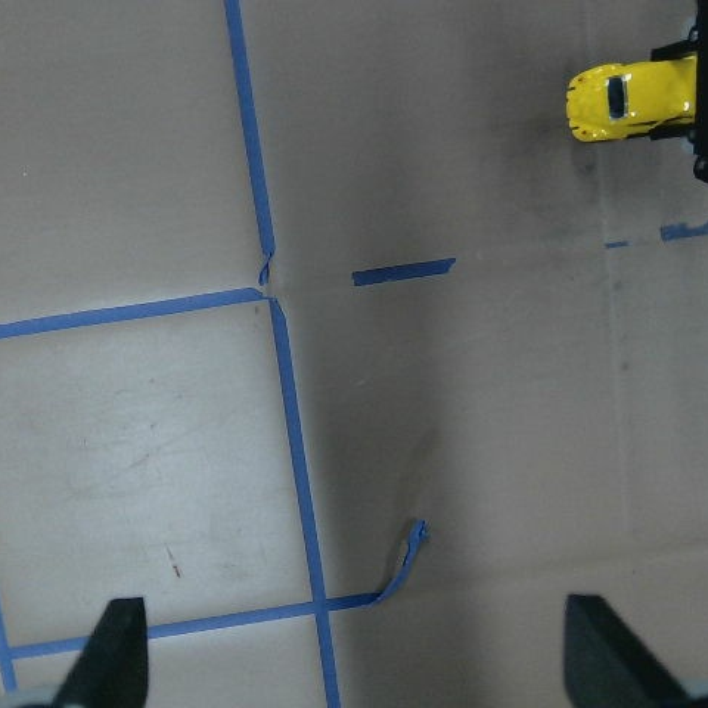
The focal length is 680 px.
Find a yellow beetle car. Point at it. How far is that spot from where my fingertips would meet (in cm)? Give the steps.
Where the fingertips would meet: pixel (359, 601), depth ≈ 16.0 cm
Yellow beetle car: pixel (618, 102), depth ≈ 41.6 cm
Ahead = object depth - fingertip depth = 41.6 - 16.0 = 25.6 cm
Right of the fingertips ≈ 17.7 cm
Down from the fingertips ≈ -21.2 cm
Straight-line distance = sqrt(ahead^2 + right^2 + down^2) = sqrt(25.6^2 + 17.7^2 + (-21.2)^2) = 37.7 cm
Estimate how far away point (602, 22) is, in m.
0.47
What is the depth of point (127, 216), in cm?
47.6
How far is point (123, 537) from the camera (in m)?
0.51
